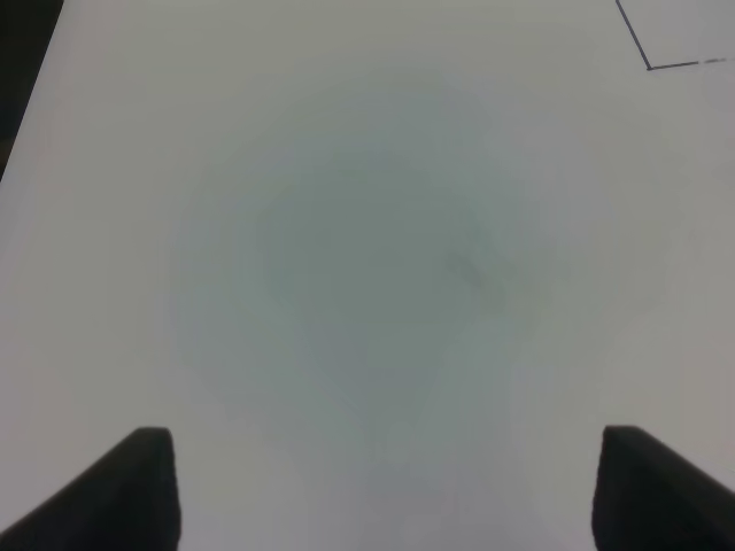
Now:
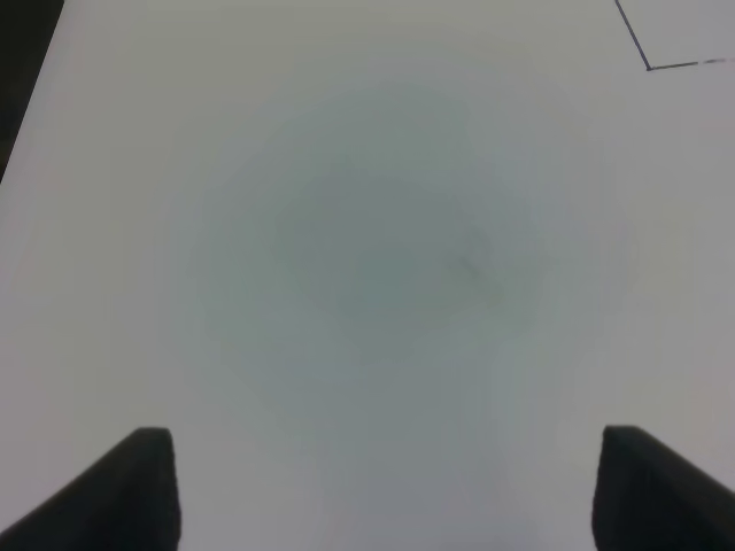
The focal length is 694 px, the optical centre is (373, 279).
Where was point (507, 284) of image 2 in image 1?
[506, 283]
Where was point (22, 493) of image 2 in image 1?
[20, 492]
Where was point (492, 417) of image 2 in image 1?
[491, 417]
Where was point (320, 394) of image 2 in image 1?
[320, 393]
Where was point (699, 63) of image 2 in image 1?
[700, 63]
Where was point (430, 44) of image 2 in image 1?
[430, 43]
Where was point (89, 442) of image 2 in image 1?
[87, 441]
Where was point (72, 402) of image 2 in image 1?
[71, 401]
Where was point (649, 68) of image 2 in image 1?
[649, 68]
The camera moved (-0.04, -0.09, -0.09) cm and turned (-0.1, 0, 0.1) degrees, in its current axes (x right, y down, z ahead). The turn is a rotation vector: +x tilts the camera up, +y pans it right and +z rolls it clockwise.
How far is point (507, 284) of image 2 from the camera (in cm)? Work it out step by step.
Same point in image 1: (506, 283)
Lens distortion: small
Corrected for the turn = (506, 283) rotated by (0.1, 0, -0.1) degrees = (506, 282)
Disparity in y = 282 - 284 = -2 px, too small to triangulate
Estimated depth ~ 41.9 cm
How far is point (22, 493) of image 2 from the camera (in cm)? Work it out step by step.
Same point in image 1: (20, 492)
Lens distortion: small
Corrected for the turn = (20, 492) rotated by (0.1, 0, -0.1) degrees = (21, 491)
Disparity in y = 491 - 493 = -2 px, too small to triangulate
Estimated depth ~ 37.1 cm
